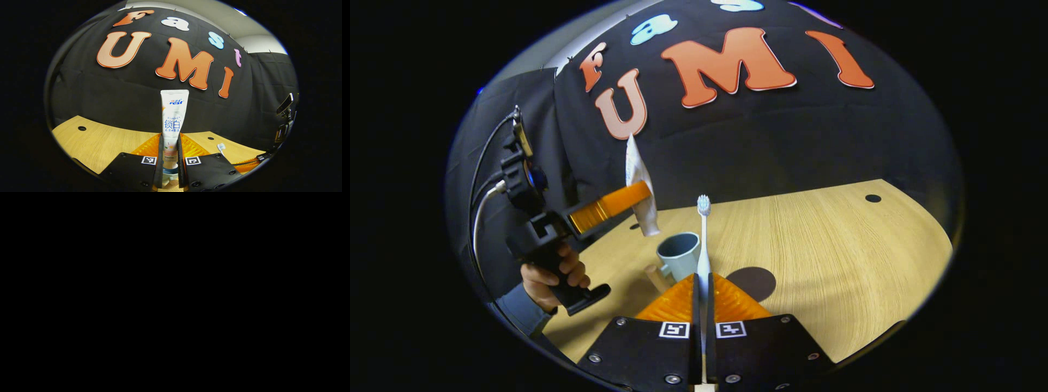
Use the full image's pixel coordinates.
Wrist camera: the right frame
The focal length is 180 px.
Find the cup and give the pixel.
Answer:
[678, 254]

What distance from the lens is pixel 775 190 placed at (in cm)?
52.1

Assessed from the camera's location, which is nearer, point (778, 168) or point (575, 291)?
point (575, 291)

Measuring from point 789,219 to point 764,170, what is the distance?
205mm

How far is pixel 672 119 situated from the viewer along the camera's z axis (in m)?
0.52

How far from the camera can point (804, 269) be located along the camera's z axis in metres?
0.22

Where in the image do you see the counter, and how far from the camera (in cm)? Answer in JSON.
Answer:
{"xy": [840, 261], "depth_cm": 19.4}

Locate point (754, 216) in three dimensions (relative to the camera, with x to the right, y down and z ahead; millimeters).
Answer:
(144, 47, 438)

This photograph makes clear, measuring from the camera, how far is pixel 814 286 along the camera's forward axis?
0.588 ft

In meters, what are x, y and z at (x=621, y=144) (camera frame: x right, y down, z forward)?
(-0.323, -0.264, 0.639)

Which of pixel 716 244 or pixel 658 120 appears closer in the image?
pixel 716 244

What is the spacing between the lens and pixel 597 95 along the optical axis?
0.56 metres

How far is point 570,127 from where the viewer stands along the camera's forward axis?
658 mm

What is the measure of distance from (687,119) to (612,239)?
1.772 feet

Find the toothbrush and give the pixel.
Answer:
[703, 239]

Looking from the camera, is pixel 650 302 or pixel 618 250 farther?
pixel 618 250

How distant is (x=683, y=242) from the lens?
0.935 ft

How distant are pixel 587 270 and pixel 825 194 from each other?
2.413ft

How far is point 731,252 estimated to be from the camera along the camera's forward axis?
0.33 meters

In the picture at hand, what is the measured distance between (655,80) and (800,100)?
1.537ft

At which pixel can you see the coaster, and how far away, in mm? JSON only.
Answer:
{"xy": [752, 282], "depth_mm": 236}
